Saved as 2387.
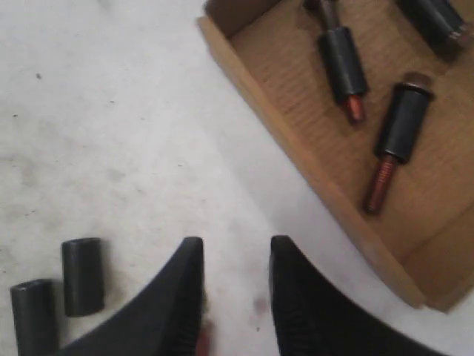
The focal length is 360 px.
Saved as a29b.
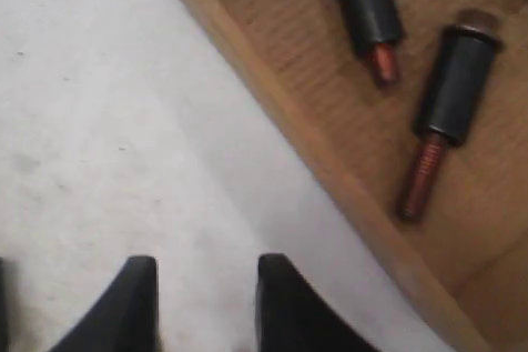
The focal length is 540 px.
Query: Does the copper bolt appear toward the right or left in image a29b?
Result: Right.
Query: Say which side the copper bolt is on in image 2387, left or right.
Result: Right.
